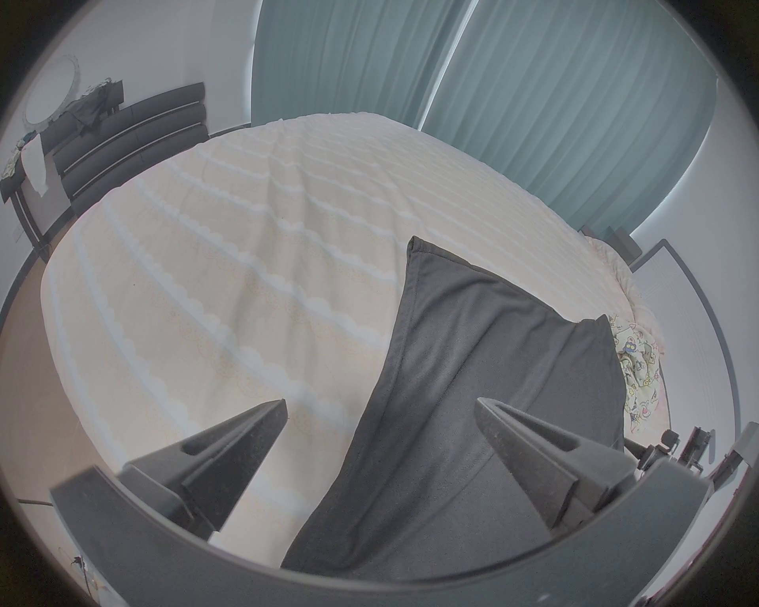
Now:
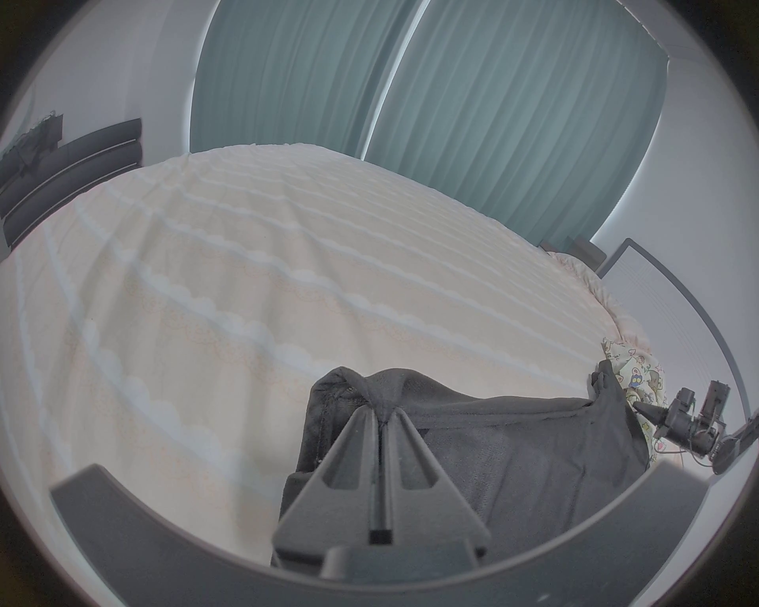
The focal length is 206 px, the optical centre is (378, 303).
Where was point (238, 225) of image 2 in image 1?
[358, 181]
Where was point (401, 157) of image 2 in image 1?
[456, 130]
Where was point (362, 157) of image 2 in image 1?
[419, 128]
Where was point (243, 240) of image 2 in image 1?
[365, 190]
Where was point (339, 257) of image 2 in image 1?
[421, 208]
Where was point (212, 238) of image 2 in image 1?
[346, 186]
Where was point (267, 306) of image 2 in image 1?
[391, 224]
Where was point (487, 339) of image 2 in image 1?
[505, 267]
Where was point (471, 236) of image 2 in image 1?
[510, 208]
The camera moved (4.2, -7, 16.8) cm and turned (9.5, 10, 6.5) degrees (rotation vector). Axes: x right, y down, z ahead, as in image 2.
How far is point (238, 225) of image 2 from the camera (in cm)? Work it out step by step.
In image 1: (358, 181)
Lens distortion: too large to triangulate
Depth by eye ~ 20.9 cm
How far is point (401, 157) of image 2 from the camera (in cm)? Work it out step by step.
In image 1: (456, 130)
Lens distortion: too large to triangulate
Depth by eye ~ 108.7 cm
